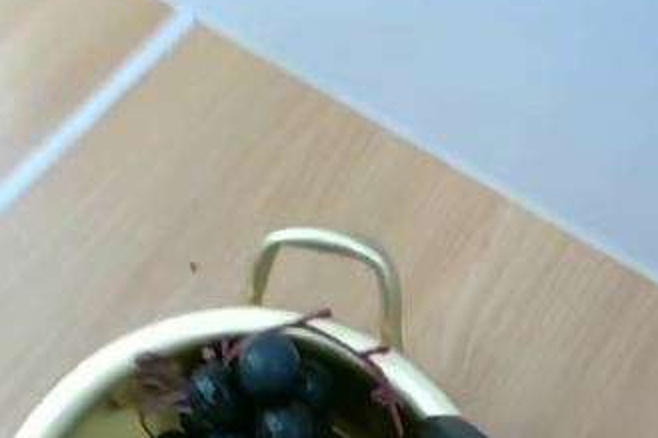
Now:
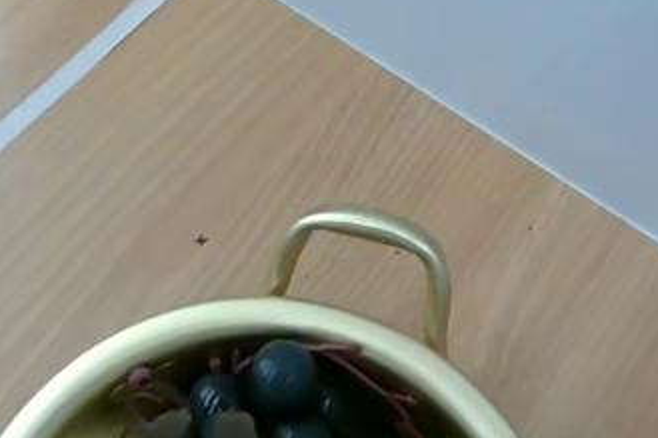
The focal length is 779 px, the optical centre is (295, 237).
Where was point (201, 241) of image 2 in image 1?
[193, 268]
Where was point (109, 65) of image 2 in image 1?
[108, 118]
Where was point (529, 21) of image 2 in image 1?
[466, 61]
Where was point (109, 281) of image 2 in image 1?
[112, 307]
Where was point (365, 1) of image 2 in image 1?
[329, 50]
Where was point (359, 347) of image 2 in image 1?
[323, 344]
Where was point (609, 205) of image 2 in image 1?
[556, 219]
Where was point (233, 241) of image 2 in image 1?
[221, 267]
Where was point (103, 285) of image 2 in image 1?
[107, 311]
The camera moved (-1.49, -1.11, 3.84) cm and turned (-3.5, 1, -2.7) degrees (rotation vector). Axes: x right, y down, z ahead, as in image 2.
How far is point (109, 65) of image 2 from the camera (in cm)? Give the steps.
Match in image 1: (108, 118)
Lens distortion: small
Without the rotation = (108, 118) rotated by (3.5, -1, 2.7) degrees = (98, 59)
Disparity in x = 98 - 109 = -11 px
Pixels from centre = 98 - 295 = -197 px
Depth = (focal length · move right - pixels from centre · move ahead) / disparity = (779 · (-1.49) - (-197) · 3.84) / (-11) = (-1160.71 - (-756.48)) / (-11) = -404.23 / (-11) = 36.7 cm
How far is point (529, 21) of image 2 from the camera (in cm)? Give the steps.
Match in image 1: (466, 61)
Lens distortion: small
Without the rotation = (466, 61) rotated by (3.5, -1, 2.7) degrees = (464, 19)
Disparity in x = 464 - 529 = -65 px
Pixels from centre = 464 - 295 = 169 px
Depth = (focal length · move right - pixels from centre · move ahead) / disparity = (779 · (-1.49) - 169 · 3.84) / (-65) = (-1160.71 - 648.96) / (-65) = -1809.67 / (-65) = 27.8 cm
